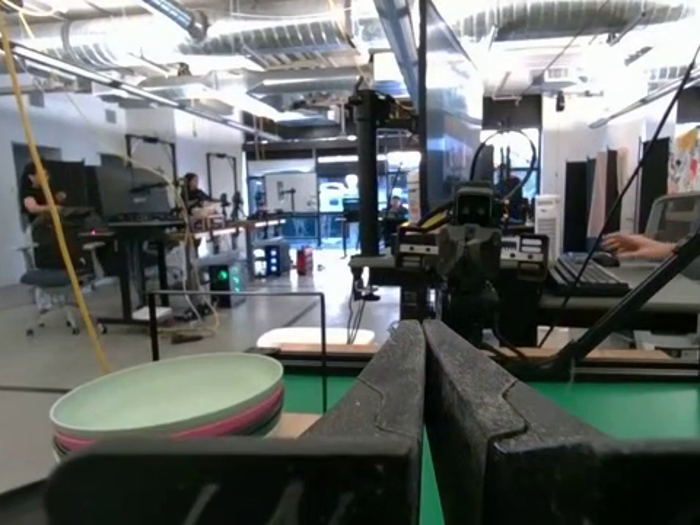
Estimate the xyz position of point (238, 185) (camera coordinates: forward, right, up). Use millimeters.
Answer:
(5685, -1308, 905)

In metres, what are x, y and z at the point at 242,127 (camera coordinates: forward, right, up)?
(5.585, -1.236, 1.569)

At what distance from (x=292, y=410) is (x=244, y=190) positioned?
522.5cm

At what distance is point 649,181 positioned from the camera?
460.3 centimetres

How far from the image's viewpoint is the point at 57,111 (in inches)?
212.23

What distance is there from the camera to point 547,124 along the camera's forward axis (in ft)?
17.50

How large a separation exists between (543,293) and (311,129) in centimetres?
516.1

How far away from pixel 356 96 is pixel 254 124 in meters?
4.83

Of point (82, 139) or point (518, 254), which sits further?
point (82, 139)

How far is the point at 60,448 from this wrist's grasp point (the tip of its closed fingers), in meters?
0.39

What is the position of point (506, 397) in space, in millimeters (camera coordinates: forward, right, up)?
(67, 23, -19)

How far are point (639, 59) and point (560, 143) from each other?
115.8 cm

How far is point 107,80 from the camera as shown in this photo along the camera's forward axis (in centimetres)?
511.0

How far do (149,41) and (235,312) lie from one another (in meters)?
2.70

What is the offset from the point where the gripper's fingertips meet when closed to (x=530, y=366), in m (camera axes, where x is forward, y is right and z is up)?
(0.586, 0.256, -0.137)

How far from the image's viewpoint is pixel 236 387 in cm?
50.2

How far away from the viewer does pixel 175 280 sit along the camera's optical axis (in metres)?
4.56

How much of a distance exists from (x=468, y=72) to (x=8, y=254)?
602.5 cm

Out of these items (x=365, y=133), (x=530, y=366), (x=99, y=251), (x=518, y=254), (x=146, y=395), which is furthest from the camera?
(x=99, y=251)

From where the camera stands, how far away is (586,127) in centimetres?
527.1

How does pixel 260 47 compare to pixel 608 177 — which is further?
pixel 608 177

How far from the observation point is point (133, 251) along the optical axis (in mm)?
4296

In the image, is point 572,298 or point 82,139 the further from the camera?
point 82,139

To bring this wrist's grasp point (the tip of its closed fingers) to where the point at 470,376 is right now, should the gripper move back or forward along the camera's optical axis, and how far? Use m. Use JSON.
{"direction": "back", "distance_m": 0.034}

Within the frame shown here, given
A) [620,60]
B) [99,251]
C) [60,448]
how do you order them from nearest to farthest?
1. [60,448]
2. [99,251]
3. [620,60]

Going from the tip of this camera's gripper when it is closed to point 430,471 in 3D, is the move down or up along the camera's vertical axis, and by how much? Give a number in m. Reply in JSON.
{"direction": "down", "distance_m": 0.184}

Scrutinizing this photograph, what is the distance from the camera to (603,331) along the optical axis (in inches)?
26.14
